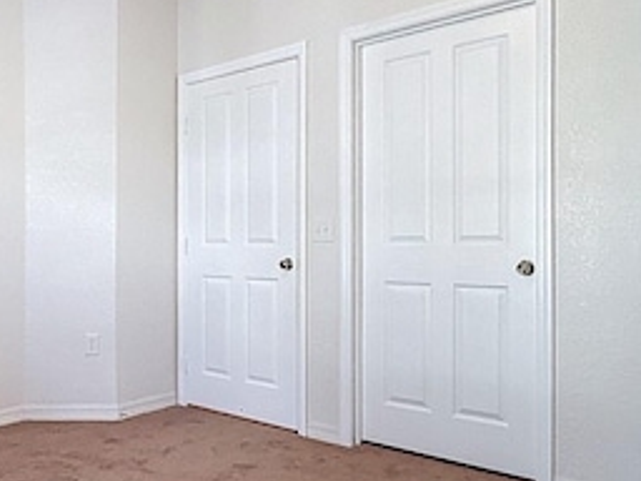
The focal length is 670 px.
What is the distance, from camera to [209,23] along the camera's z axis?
13.0ft

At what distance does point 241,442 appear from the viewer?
10.9 feet

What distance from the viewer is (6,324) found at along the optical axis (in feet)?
11.4

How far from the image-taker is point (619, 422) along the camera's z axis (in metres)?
2.68

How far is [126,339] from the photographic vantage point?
12.2ft

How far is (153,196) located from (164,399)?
1.24 meters

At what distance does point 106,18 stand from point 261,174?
1.28 metres

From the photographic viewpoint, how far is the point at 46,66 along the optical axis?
3.63 meters

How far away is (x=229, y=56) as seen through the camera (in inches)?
152

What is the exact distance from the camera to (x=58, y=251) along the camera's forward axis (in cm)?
364

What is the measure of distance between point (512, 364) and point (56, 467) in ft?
6.62

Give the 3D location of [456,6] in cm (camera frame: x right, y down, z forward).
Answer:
(55, -102, 306)

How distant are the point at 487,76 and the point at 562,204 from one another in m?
0.66

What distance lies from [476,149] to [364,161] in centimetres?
56

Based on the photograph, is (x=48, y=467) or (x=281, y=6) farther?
(x=281, y=6)

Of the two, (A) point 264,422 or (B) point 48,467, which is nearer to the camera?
(B) point 48,467

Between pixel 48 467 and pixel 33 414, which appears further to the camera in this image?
pixel 33 414

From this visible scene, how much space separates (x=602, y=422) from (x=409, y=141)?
142 cm

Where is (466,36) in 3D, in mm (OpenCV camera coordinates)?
(605, -899, 3107)

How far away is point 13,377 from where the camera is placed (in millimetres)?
3510

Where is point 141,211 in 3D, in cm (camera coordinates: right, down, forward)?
(-109, -17, 386)
